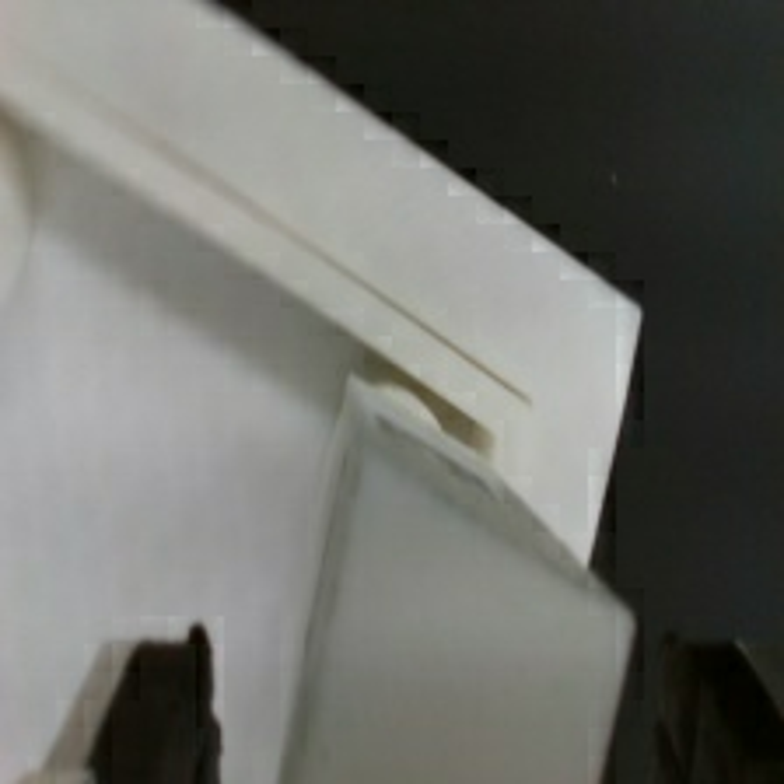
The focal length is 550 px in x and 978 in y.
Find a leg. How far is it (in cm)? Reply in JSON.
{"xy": [456, 596], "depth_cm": 5.7}
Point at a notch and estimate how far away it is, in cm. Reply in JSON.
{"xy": [449, 404], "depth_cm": 12.8}
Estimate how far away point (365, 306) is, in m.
0.123
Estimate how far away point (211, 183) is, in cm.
12.0
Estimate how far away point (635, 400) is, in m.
0.157
